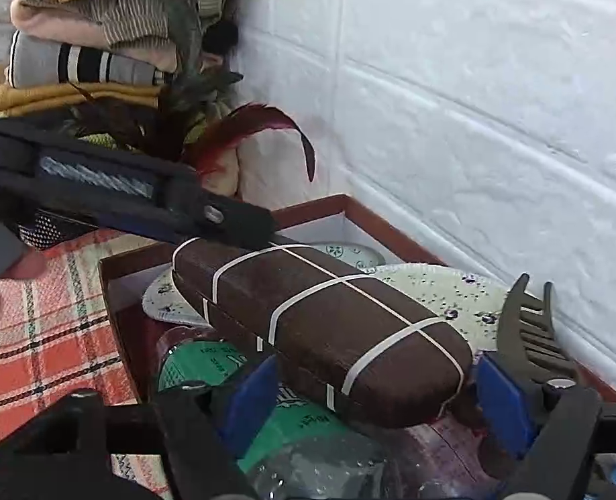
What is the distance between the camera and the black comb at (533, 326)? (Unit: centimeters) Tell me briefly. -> Looking through the camera, the black comb at (533, 326) is about 21.3 centimeters away.
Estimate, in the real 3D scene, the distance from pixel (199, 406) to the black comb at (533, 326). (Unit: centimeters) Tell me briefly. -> The actual distance between pixel (199, 406) and the black comb at (533, 326) is close to 17.4 centimeters.
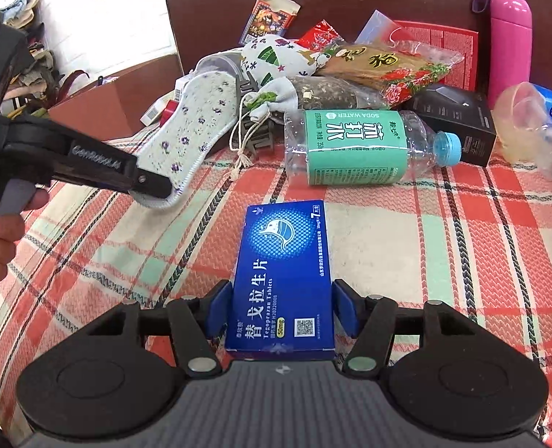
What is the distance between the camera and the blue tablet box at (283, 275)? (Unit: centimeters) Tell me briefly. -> Looking through the camera, the blue tablet box at (283, 275) is about 13.1 centimeters away.
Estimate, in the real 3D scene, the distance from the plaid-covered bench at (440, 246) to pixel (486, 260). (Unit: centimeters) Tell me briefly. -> The actual distance between the plaid-covered bench at (440, 246) and pixel (486, 260) is close to 4.0 centimeters.
